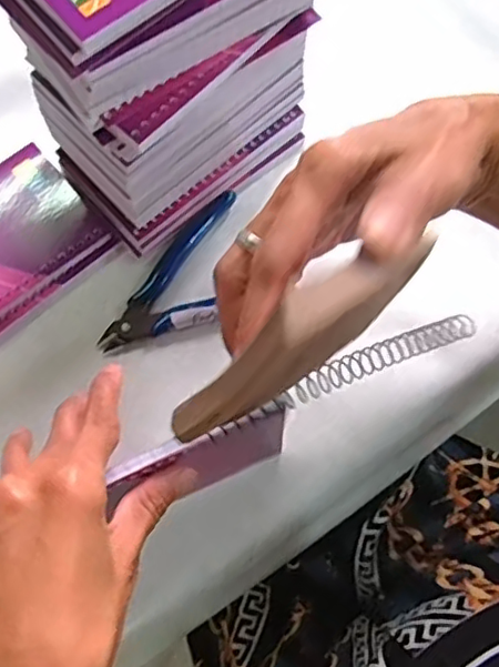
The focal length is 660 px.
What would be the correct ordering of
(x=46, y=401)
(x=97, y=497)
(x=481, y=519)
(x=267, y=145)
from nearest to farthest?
(x=97, y=497)
(x=46, y=401)
(x=267, y=145)
(x=481, y=519)

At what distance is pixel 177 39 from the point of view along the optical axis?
0.309m

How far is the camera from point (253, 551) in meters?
0.353

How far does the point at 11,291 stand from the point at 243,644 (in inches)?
11.40

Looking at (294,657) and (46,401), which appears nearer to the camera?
(46,401)

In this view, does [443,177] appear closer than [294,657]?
Yes

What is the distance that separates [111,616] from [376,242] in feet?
0.515

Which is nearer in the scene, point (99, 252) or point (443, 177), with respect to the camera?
point (443, 177)

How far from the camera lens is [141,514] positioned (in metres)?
0.270

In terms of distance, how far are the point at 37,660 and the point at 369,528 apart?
0.975 ft

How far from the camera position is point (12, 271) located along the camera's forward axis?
38.2 centimetres

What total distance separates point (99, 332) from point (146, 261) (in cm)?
5.1

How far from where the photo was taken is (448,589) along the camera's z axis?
396mm

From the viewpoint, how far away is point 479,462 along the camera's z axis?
0.518 m

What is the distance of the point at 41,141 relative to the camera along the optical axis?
411mm

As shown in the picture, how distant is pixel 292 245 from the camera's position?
0.252 metres

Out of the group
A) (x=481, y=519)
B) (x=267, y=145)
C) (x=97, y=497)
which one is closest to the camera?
(x=97, y=497)

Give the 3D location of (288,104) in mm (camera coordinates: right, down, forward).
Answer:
(21, -132, 409)

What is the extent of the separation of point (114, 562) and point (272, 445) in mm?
131

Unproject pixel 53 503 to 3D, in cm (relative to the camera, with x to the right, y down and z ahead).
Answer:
(-7.0, 6.1, 22.6)

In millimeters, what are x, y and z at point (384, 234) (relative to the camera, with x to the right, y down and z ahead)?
(41, -30, 214)

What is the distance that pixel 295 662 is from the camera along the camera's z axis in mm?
422

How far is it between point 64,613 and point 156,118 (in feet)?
0.751
